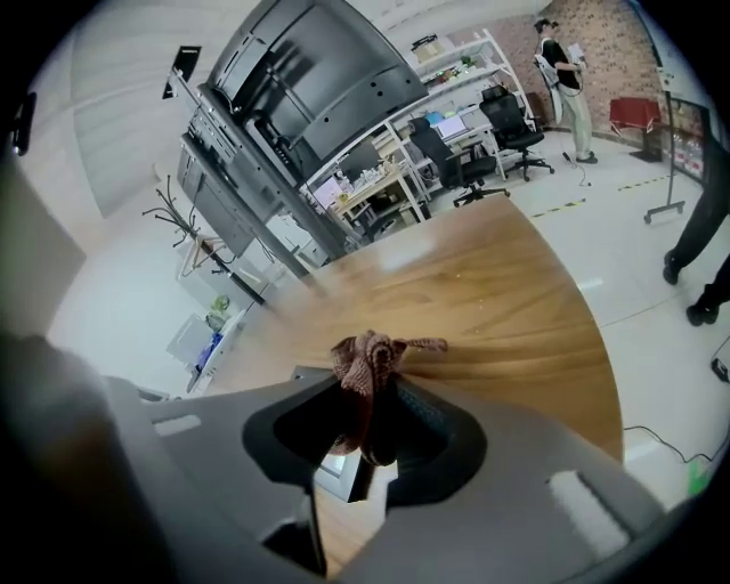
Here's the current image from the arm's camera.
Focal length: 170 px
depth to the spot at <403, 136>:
206.1 centimetres
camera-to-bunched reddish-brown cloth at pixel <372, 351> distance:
9.5 centimetres
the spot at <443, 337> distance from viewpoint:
15.5 centimetres
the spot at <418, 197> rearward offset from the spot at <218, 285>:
118.4 centimetres
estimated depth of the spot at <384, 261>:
33.3 centimetres
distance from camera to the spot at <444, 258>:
23.3 centimetres
